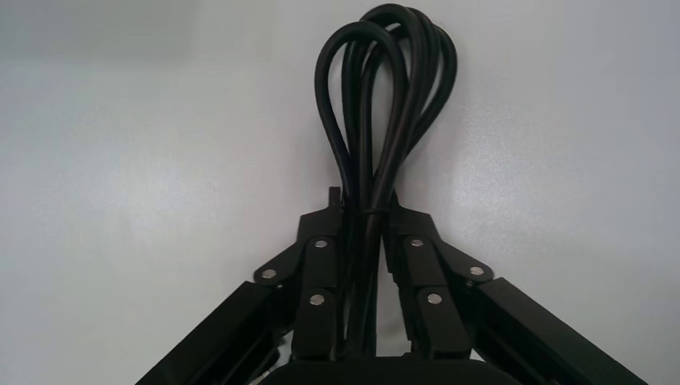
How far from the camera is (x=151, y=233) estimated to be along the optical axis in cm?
34.7

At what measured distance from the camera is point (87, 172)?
34.4 centimetres

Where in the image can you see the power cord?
[385,80]
